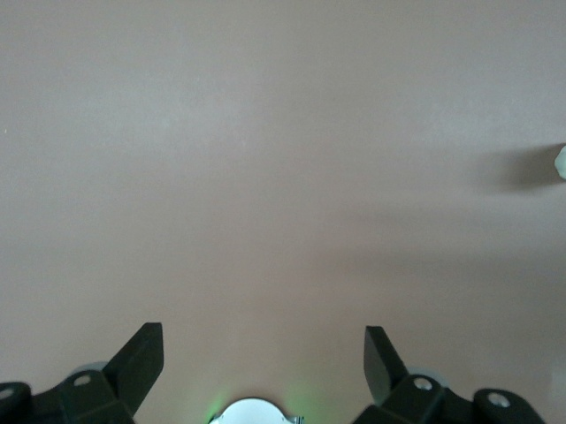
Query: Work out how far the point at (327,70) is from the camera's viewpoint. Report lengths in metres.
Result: 0.608 m
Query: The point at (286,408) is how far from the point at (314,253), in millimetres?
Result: 346 mm
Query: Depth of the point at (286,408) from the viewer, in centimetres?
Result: 72.5 cm
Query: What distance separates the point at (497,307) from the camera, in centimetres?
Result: 68.3 cm
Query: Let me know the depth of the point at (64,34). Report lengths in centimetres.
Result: 59.8 cm
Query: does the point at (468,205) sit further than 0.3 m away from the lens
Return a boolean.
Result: True
